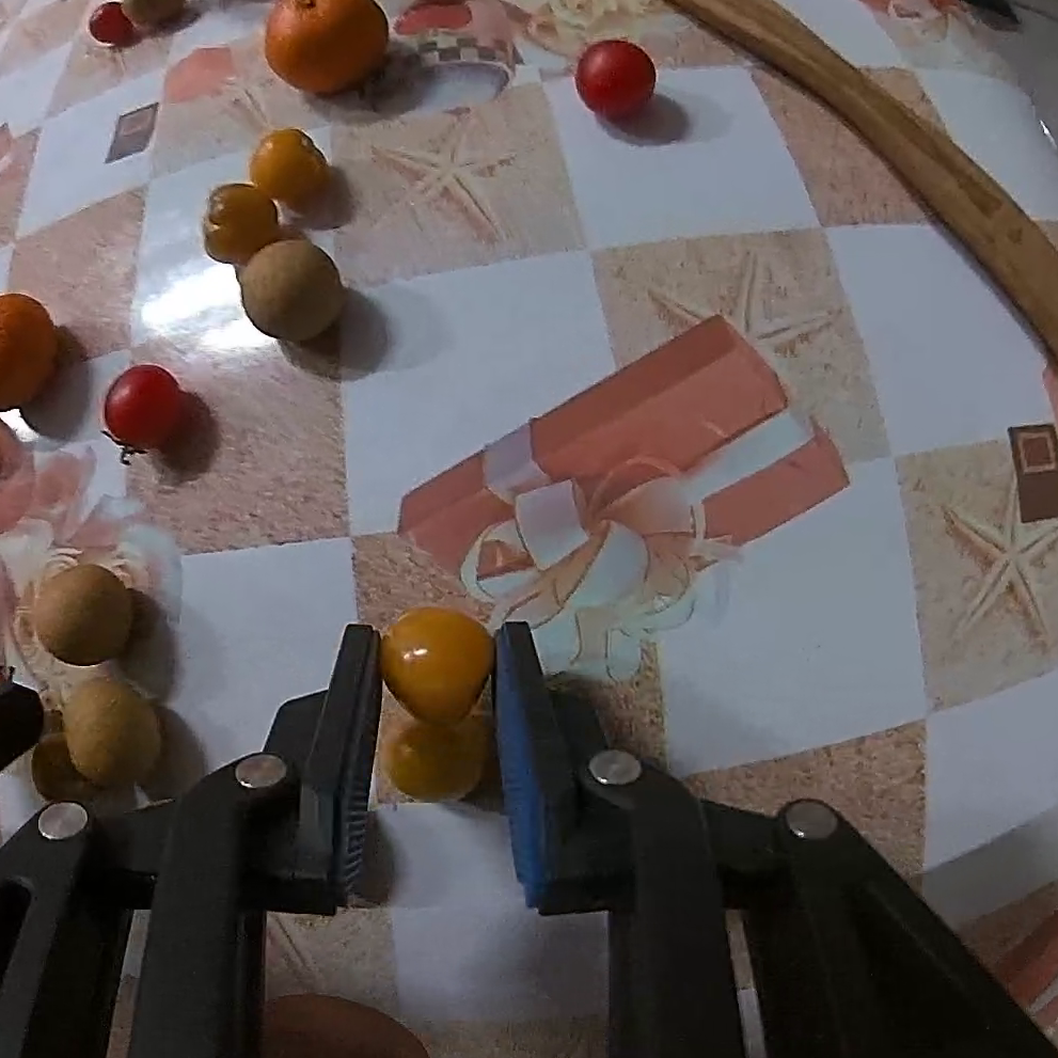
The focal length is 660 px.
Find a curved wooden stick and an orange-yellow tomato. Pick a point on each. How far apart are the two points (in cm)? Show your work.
Curved wooden stick: pixel (937, 169), depth ≈ 12.6 cm
Orange-yellow tomato: pixel (433, 656), depth ≈ 11.1 cm
Difference in the image plane ≈ 18.2 cm
Depth difference = 12.6 - 11.1 = 1.5 cm
Straight-line distance = √(difference in the image plane² + depth difference²) = √(18.2² + 1.5²) = 18.3 cm
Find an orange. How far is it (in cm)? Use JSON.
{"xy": [327, 34], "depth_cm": 15.6}
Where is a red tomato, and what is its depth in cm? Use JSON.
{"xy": [617, 77], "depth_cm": 14.6}
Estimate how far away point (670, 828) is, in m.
0.07
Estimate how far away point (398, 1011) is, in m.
0.12
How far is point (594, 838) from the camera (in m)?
0.07
